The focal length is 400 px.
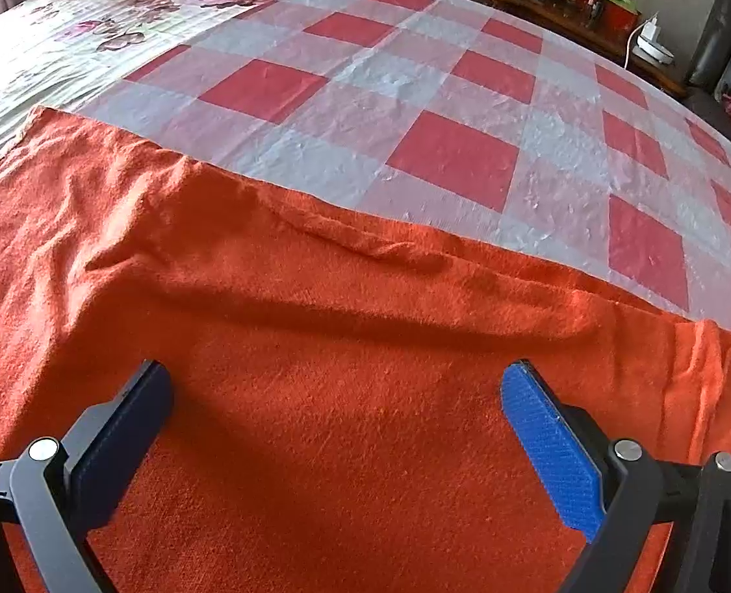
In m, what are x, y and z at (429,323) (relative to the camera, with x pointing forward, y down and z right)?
(0.130, 0.009, 0.021)

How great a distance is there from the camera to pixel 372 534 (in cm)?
9.7

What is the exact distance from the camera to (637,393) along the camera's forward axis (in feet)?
0.408

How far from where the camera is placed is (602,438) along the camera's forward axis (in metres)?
0.075

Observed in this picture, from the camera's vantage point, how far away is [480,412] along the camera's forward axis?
11.8 centimetres

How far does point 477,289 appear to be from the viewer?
0.456 ft

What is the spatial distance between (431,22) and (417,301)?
28.4 cm

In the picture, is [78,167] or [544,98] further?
[544,98]

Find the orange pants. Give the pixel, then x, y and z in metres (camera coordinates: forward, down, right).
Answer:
[310, 343], at (0.124, 0.015, -0.017)

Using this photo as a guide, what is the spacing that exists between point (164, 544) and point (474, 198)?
0.580ft

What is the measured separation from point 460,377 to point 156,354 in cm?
9.6

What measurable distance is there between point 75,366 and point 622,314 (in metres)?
0.199

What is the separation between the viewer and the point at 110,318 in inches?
4.40

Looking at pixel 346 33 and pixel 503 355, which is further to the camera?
pixel 346 33

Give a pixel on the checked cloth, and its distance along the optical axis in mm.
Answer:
[402,98], 210 mm

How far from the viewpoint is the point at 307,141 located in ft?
0.590

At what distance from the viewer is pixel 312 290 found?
0.132 meters

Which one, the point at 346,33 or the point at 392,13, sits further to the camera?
the point at 392,13

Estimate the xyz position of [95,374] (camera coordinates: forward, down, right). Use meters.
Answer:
(0.105, 0.027, -0.085)
